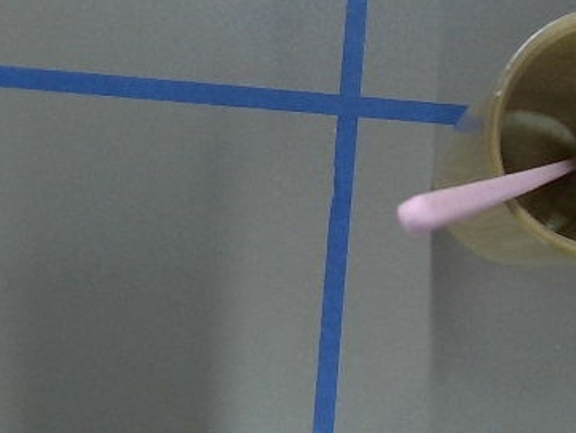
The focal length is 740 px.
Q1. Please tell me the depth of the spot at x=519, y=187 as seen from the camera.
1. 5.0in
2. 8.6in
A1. 2

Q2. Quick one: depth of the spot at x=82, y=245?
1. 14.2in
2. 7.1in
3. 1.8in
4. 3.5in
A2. 1

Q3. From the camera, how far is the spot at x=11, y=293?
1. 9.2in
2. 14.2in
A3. 2

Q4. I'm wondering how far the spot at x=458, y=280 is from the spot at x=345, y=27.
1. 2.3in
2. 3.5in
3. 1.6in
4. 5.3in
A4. 4

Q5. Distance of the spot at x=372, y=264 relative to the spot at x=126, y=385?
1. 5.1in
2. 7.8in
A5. 1

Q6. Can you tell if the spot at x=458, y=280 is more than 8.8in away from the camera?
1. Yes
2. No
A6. 1

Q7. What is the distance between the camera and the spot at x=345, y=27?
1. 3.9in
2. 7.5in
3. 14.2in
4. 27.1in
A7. 3

